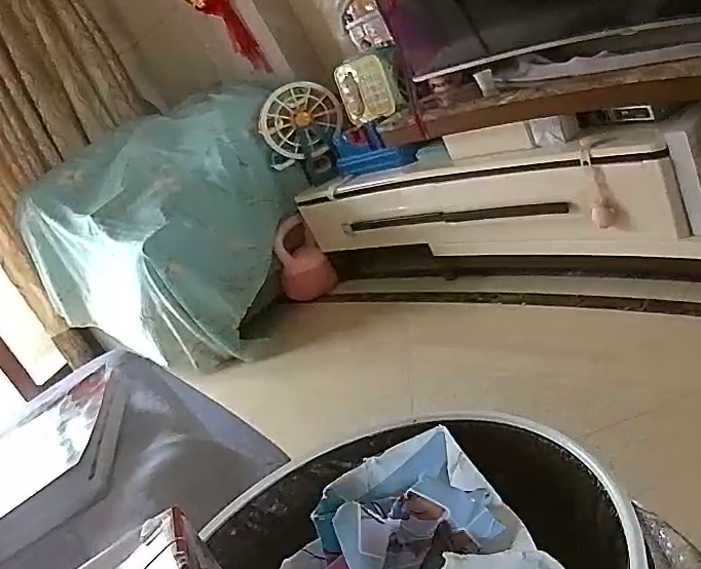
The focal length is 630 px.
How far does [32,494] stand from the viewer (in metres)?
0.395

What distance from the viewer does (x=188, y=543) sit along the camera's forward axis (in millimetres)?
153

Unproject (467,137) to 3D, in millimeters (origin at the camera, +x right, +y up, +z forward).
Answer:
(255, 344, 1402)

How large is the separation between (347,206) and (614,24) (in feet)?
2.853

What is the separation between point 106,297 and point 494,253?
4.186 feet

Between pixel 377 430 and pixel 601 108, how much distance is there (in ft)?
3.501

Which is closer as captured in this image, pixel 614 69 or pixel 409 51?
pixel 614 69

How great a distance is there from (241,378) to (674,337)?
44.14 inches

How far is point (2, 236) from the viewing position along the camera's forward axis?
221.3 centimetres

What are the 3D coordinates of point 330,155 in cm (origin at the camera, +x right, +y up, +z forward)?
(-6.0, 38.9, 187.1)

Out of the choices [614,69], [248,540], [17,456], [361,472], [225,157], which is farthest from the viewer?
[225,157]

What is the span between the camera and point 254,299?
1.859 metres

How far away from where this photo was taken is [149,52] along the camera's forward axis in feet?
8.302

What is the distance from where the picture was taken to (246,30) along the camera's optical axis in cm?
198.8

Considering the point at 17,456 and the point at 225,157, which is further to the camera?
the point at 225,157

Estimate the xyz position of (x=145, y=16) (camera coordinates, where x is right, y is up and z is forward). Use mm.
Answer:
(-835, 1173, 2405)

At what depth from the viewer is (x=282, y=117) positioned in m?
1.837

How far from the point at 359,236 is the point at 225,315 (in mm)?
439

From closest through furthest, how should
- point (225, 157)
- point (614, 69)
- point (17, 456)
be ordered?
point (17, 456), point (614, 69), point (225, 157)

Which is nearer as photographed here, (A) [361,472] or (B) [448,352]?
(A) [361,472]

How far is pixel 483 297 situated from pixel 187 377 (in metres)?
0.924

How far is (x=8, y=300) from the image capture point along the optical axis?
2367mm

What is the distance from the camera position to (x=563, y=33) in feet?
4.120
